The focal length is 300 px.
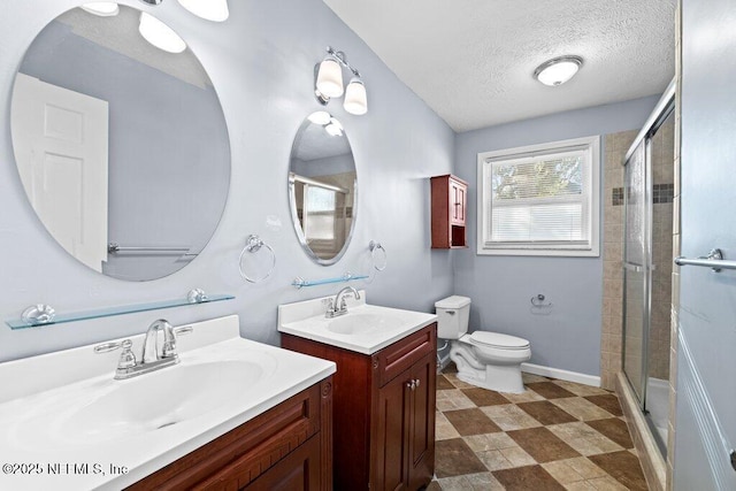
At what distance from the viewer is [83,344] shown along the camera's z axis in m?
0.84

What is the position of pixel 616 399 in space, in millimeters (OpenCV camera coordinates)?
(2011, 1244, 2428)

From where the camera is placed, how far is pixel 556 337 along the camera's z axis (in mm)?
2814

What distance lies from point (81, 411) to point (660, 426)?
2.50 m

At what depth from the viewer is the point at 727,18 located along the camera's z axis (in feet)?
2.58

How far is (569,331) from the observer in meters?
2.76

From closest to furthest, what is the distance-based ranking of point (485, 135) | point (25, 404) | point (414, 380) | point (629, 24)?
point (25, 404) → point (414, 380) → point (629, 24) → point (485, 135)

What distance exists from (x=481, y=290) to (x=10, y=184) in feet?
10.7

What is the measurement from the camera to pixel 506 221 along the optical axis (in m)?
3.10

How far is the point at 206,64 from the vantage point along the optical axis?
1123 millimetres

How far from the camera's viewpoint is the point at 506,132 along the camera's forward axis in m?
3.06

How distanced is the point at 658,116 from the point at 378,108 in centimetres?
161

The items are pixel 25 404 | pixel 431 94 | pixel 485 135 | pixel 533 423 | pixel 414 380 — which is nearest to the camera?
pixel 25 404

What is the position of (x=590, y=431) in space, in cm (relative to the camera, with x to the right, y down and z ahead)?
(147, 123, 199)

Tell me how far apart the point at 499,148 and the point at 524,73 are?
0.92 metres

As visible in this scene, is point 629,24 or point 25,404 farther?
point 629,24

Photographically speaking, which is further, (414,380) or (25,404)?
(414,380)

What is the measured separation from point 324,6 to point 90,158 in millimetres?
1429

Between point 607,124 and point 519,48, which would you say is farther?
point 607,124

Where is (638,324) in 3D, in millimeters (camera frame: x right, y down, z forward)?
(1946, 570, 2160)

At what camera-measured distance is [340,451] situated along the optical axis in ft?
3.92

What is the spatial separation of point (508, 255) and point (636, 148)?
128cm

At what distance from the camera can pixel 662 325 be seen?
5.90 feet
